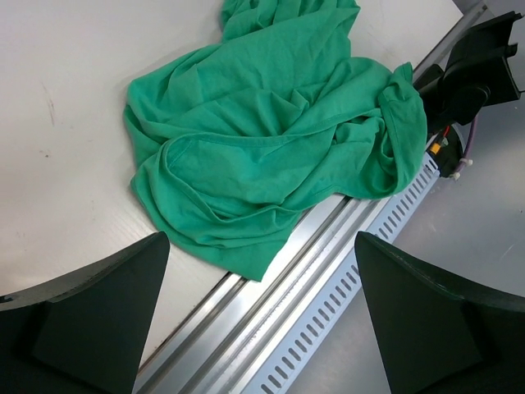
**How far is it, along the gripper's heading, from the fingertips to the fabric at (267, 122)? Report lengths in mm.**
194 mm in the pointing direction.

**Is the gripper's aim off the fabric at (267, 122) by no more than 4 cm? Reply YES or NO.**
NO.

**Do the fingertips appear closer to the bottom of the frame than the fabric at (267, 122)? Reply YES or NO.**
YES.

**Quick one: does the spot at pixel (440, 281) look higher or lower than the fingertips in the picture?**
In the picture, the spot at pixel (440, 281) appears lower than the fingertips.

